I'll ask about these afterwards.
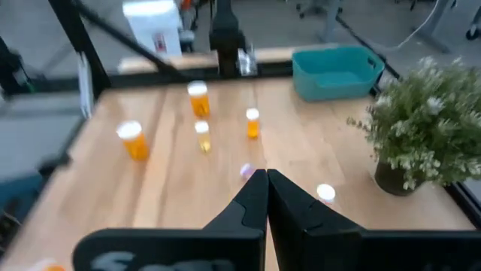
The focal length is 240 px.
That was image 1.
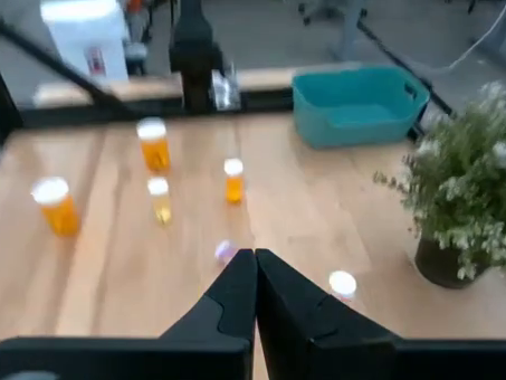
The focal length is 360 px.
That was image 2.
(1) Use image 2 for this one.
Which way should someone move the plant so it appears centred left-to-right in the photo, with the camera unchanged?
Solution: left
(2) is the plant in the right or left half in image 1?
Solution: right
